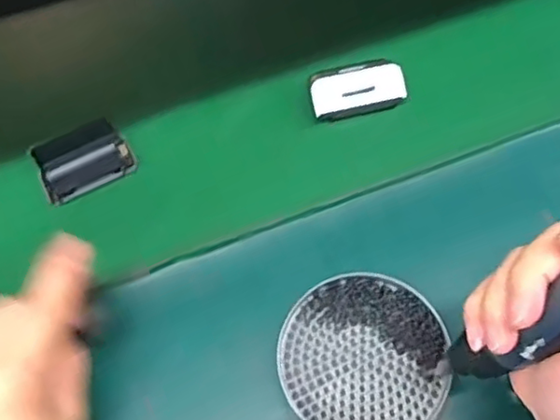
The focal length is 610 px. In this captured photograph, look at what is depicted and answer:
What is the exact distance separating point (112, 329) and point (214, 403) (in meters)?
0.084

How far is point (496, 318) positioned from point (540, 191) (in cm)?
19.6

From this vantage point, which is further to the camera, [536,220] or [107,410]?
[536,220]

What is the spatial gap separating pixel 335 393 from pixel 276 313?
6.8 cm

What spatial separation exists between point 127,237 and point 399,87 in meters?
0.250

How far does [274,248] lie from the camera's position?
0.437m

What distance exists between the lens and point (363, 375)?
1.342 feet

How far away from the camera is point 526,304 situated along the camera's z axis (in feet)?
0.947

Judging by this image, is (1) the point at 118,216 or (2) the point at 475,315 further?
(1) the point at 118,216

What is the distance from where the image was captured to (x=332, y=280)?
0.429 metres

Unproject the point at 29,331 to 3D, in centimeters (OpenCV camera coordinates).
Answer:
(-13.2, 6.5, 32.1)

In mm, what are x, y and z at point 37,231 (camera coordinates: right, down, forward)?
(-189, 18, 476)

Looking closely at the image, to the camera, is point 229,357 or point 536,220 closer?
point 229,357

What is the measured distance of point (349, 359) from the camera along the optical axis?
0.413m

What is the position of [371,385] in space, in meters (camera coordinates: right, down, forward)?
(0.062, 0.118, 0.406)

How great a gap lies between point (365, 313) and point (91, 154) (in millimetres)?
255

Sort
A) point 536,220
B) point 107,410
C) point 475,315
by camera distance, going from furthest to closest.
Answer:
point 536,220 > point 107,410 > point 475,315

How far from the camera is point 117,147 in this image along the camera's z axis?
0.500 metres

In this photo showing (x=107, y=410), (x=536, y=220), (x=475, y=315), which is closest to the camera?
(x=475, y=315)

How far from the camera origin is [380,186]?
45.8 centimetres

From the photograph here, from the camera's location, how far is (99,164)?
1.618ft

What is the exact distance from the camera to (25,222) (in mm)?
487

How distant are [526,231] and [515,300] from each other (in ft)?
0.595
